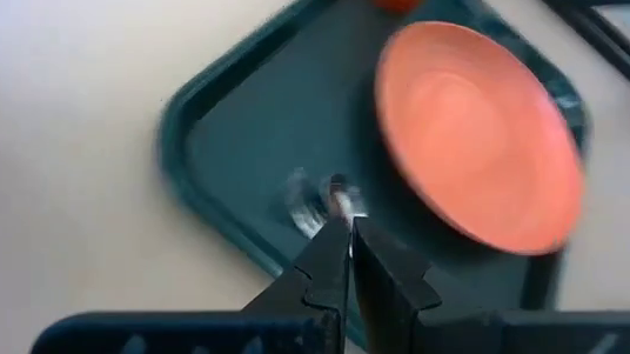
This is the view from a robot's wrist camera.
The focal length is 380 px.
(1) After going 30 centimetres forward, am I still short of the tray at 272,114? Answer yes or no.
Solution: No.
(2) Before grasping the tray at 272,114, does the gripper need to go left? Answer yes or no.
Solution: Yes.
